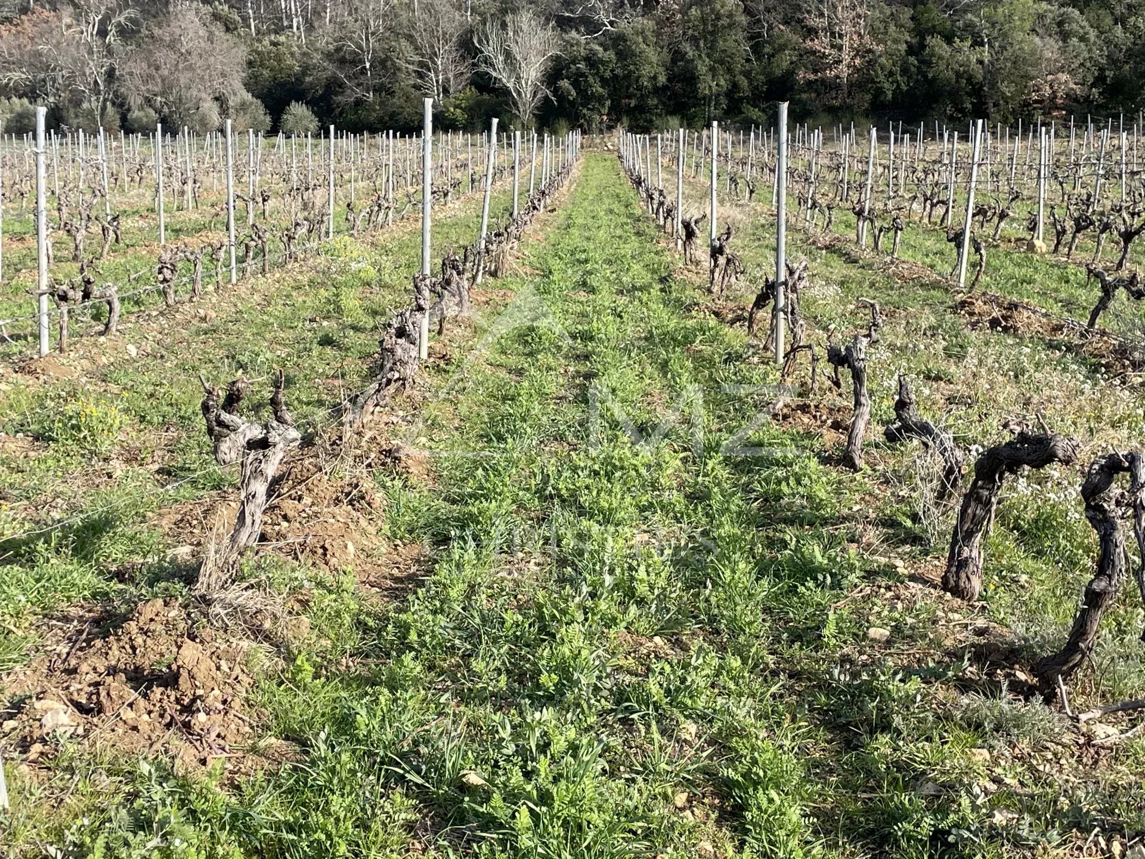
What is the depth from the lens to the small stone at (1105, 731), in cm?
346.1
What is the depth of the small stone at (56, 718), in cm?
332.4
